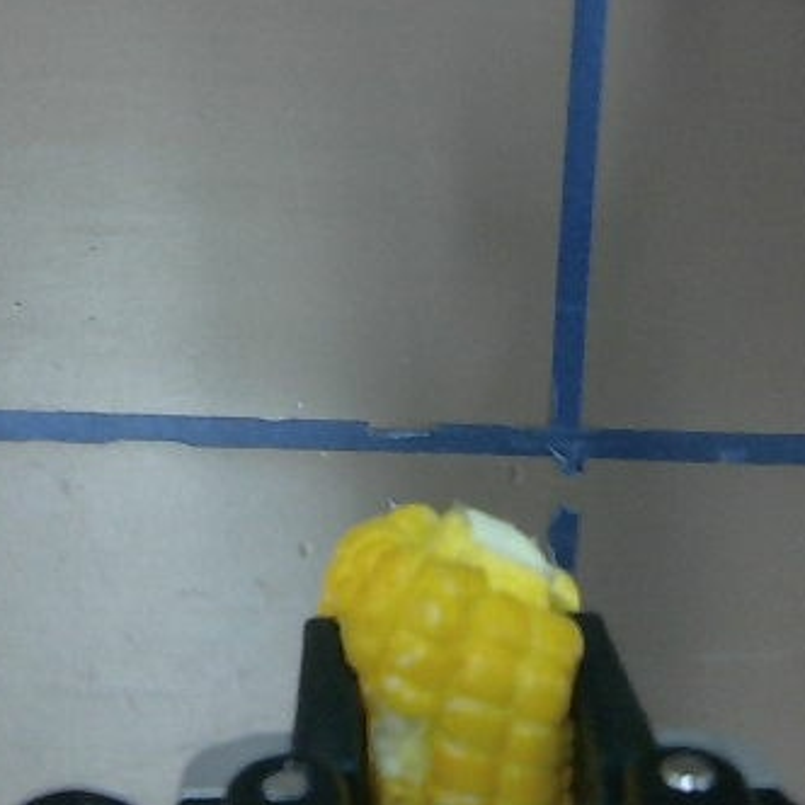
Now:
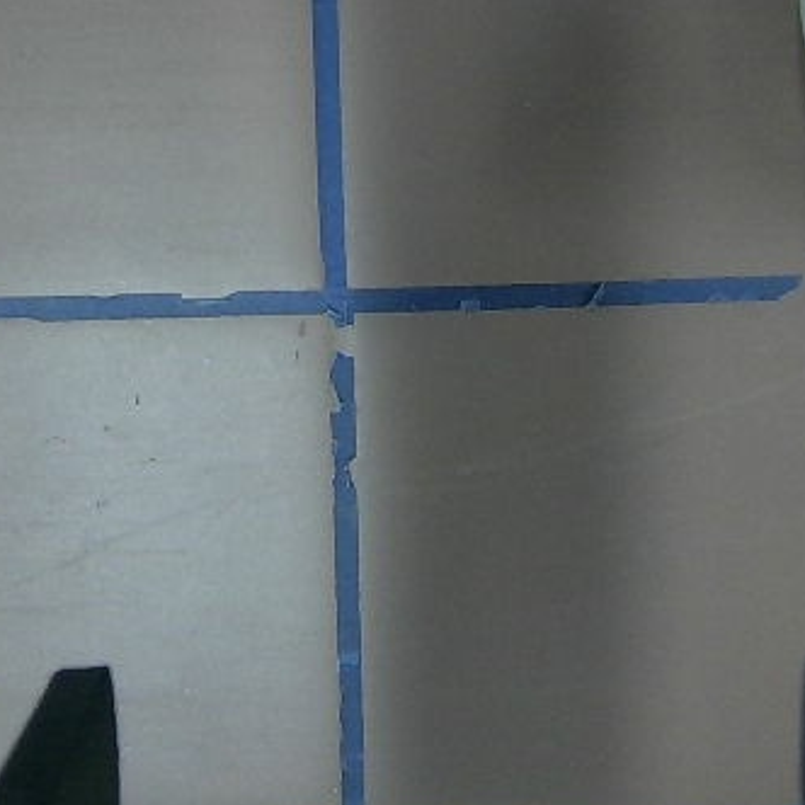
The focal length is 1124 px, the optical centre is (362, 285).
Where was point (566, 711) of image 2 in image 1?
out of view
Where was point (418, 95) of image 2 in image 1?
[689, 193]
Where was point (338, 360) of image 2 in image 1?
[560, 515]
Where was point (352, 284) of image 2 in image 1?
[586, 424]
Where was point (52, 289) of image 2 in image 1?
[207, 408]
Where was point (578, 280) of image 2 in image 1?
out of view
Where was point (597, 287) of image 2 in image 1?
out of view
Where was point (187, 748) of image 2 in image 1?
out of view
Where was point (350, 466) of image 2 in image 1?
hidden
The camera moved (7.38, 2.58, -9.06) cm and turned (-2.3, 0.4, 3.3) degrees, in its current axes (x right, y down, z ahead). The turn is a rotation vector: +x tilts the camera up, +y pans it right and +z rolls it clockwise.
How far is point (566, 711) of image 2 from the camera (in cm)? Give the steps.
In image 1: out of view, so can't triangulate
Depth by eye: about 48.3 cm
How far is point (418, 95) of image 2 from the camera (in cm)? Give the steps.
In image 1: (689, 193)
Lens distortion: small
With the camera's turn undone = (689, 193) rotated by (2.3, -0.4, -3.3) degrees = (675, 129)
Parallax in x = 675 - 418 = 257 px
Pixels from centre = 675 - 362 = 313 px
Depth = (focal length * move right - pixels from centre * move ahead) / parallax = (1124 * 7.38 - 313 * (-9.06)) / 257 = (8295.12 - (-2835.78)) / 257 = 11130.9 / 257 = 43.3 cm
